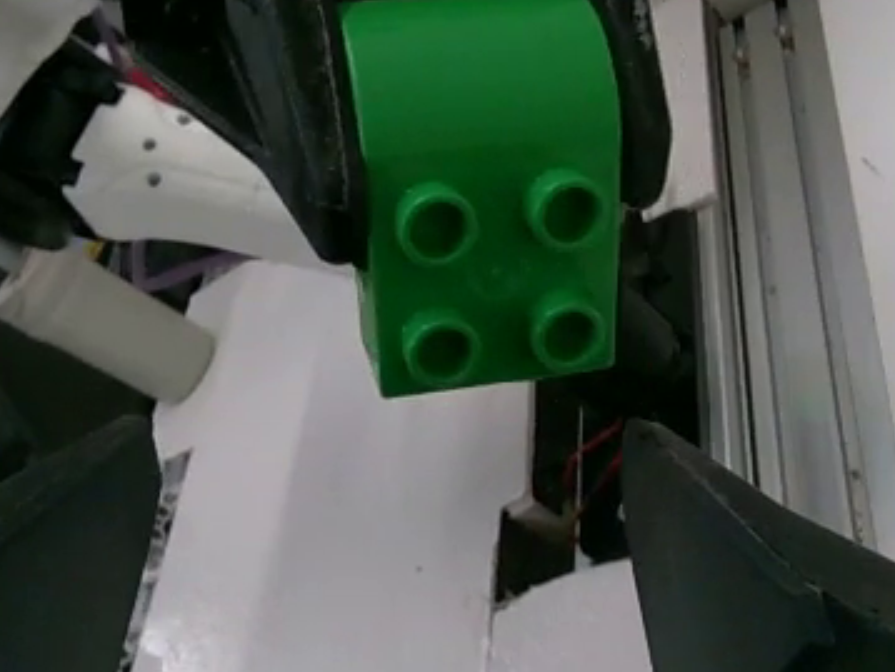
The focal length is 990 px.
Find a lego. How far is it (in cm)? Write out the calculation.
Position in the image: (483, 191)
Edges: (366, 198), (618, 181)
Apparent size = √((618 - 366)² + (198 - 181)²) = 253 px
Actual size ≈ 3.0 cm
Distance from the camera = focal length × actual size / apparent size = 990 × 3.0 / 253 = 11.7 cm
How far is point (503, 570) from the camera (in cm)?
52.5
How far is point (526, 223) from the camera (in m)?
0.116
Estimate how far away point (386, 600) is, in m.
0.576
